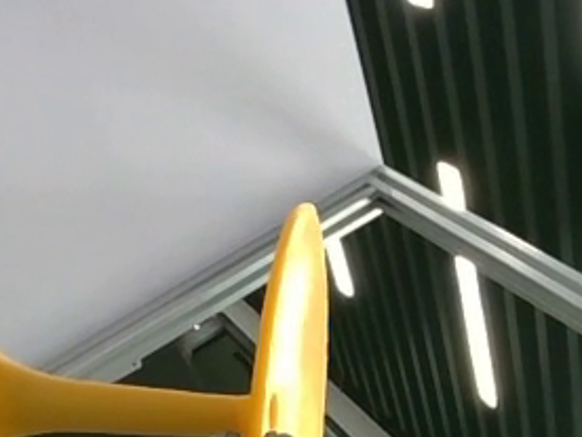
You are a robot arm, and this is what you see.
From the look of it, point (43, 182) is 0.76 m from the camera.
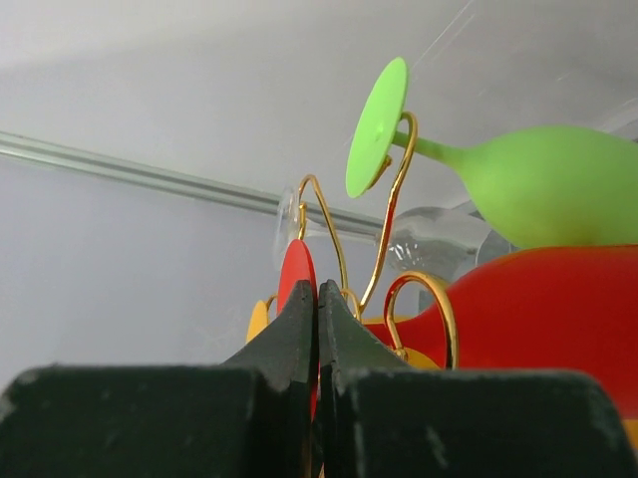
From the look of it, point (38, 109) is 0.58 m from the camera.
